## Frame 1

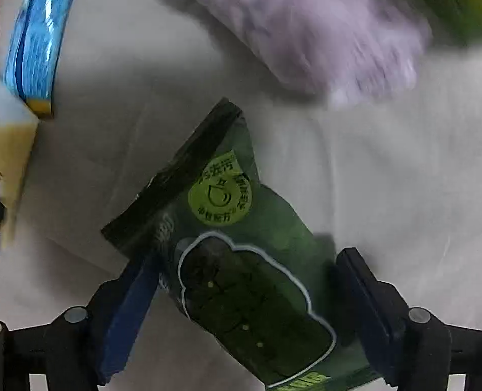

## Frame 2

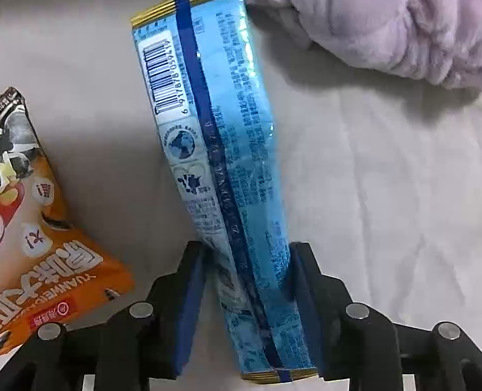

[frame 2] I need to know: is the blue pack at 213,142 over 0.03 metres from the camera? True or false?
true

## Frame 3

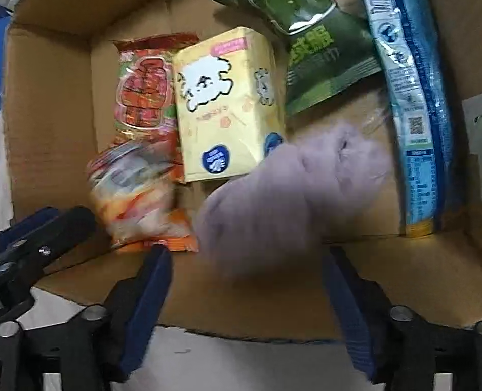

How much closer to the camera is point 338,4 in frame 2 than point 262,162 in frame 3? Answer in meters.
0.092 metres

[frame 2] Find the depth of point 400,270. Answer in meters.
0.124 metres

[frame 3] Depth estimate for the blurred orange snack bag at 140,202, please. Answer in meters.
0.233 metres

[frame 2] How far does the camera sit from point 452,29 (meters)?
0.070 metres

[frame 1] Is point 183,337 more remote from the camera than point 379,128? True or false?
true

